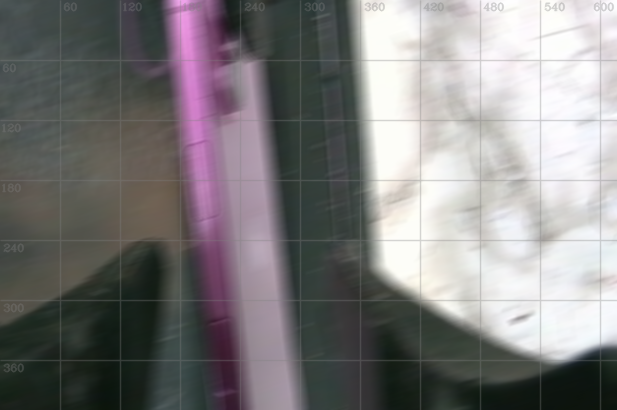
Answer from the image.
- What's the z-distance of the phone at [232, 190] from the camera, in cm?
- 13.5 centimeters.
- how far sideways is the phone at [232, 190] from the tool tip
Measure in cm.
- Left 0.2 centimeters.
